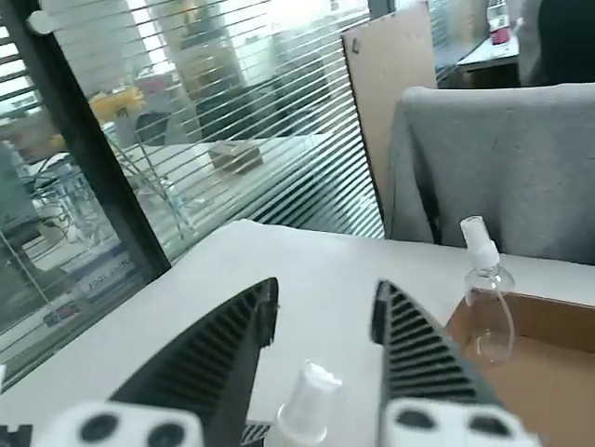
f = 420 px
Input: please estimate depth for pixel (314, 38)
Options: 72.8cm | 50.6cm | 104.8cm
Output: 104.8cm
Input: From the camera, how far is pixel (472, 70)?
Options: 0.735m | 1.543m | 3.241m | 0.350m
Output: 1.543m
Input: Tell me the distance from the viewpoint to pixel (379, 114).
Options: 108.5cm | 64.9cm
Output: 108.5cm
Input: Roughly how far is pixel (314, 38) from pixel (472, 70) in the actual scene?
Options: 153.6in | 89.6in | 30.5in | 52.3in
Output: 30.5in
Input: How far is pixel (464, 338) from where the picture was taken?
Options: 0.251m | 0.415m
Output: 0.415m
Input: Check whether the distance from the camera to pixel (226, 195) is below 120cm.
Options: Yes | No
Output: Yes
